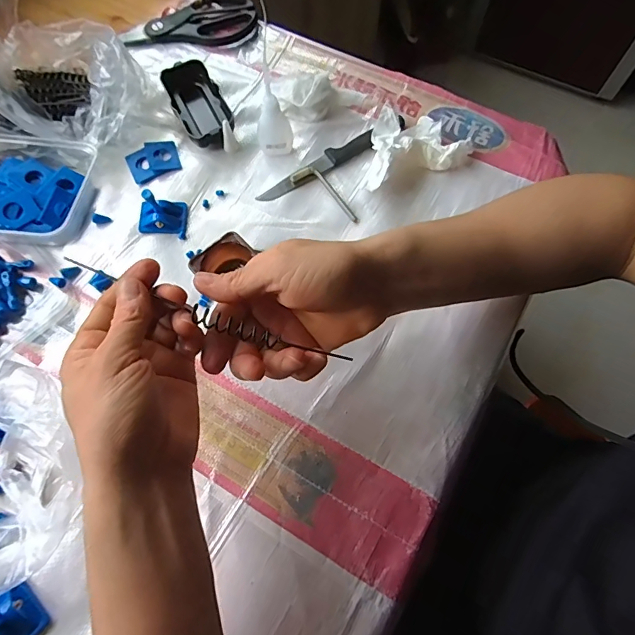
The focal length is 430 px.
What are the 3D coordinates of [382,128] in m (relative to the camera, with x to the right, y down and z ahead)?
(0.066, -0.190, 0.435)

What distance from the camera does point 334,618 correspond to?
0.294 metres

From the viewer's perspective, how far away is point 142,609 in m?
0.209

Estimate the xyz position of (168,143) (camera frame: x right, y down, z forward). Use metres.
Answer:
(-0.160, -0.186, 0.463)

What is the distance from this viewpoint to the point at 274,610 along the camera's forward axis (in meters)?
0.296

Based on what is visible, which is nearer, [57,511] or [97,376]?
[97,376]

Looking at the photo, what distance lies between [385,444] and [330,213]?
0.226m

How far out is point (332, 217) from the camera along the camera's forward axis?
428 mm

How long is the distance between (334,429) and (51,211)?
33.4 centimetres

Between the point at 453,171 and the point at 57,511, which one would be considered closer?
the point at 57,511

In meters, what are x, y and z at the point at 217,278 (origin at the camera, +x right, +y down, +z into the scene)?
(-0.062, -0.025, 0.270)

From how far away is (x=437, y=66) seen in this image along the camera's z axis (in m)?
1.691

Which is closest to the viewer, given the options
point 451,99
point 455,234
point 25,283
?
point 455,234

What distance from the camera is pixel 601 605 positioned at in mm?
255

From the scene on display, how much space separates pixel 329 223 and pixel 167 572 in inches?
12.41

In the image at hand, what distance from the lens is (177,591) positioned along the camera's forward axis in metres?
0.220

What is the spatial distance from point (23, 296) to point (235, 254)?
0.200 metres

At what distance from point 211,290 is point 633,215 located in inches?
11.95

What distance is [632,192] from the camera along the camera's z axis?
32.3 cm

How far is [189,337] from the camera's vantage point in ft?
0.875

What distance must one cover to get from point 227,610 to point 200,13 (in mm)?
634

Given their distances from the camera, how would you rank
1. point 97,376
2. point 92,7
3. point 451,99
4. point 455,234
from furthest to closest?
point 92,7, point 451,99, point 455,234, point 97,376

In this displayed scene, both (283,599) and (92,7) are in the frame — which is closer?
(283,599)
